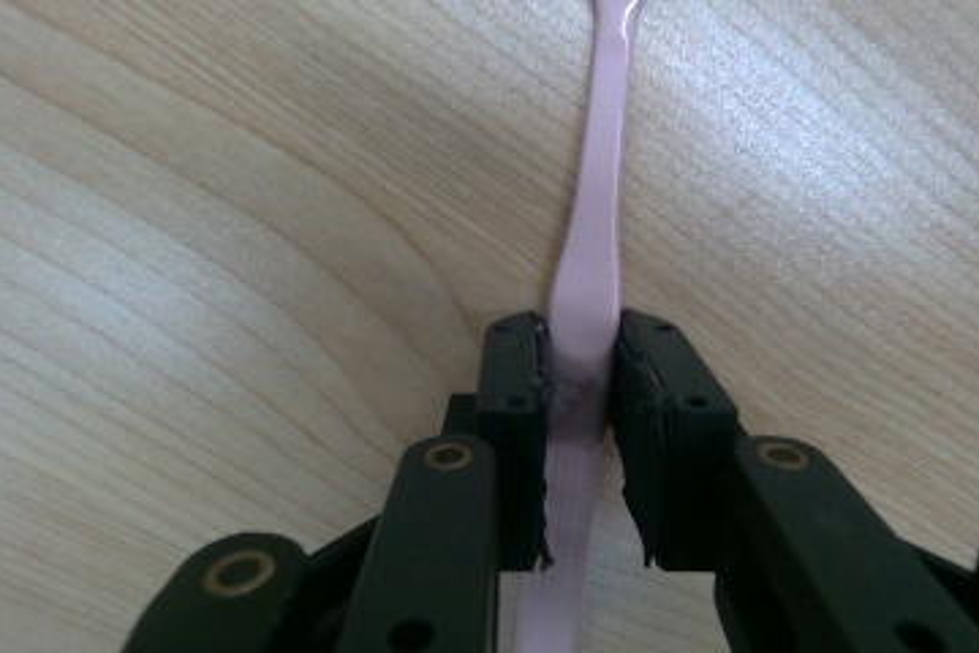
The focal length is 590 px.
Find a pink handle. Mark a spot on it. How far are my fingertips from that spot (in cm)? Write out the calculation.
Where the fingertips would meet: at (573, 360), depth ≈ 11.2 cm
Pink handle: at (591, 246), depth ≈ 9.8 cm
Ahead = object depth - fingertip depth = 9.8 - 11.2 = -1.4 cm
Right of the fingertips ≈ 0.2 cm
Down from the fingertips ≈ -2.0 cm
Total distance = sqrt(ahead^2 + right^2 + down^2) = sqrt((-1.4)^2 + 0.2^2 + (-2.0)^2) = 2.4 cm
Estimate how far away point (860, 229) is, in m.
0.101
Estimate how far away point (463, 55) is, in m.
0.095
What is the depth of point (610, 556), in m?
0.117
